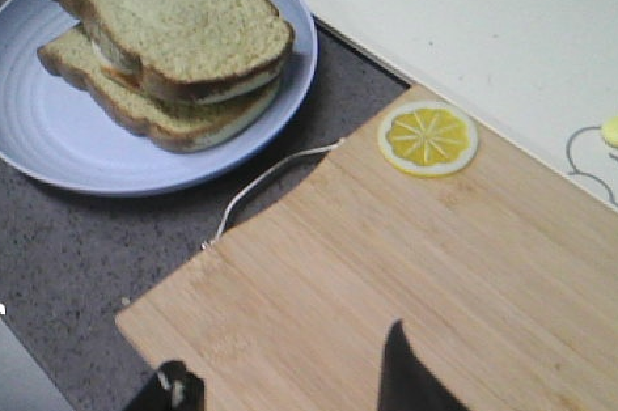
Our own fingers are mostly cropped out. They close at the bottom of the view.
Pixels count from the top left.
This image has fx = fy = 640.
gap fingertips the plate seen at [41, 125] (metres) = 0.355
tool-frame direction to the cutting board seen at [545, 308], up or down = down
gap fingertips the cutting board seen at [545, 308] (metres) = 0.251
